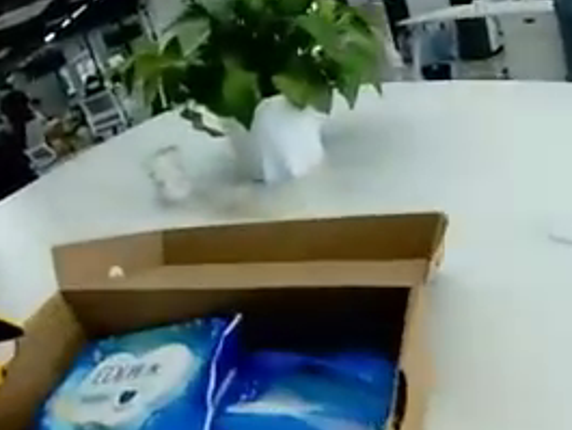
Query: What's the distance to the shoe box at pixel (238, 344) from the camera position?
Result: Approximately 271 millimetres
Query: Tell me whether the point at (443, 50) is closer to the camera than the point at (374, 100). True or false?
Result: False
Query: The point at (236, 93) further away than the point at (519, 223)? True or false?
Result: True
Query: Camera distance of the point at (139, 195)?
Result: Approximately 850 millimetres
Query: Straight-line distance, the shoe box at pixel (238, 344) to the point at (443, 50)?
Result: Approximately 4458 millimetres
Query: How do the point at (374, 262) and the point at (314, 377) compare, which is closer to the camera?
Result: The point at (314, 377)
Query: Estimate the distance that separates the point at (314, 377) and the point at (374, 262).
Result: Approximately 164 millimetres
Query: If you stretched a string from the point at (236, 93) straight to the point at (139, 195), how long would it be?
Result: Approximately 408 millimetres
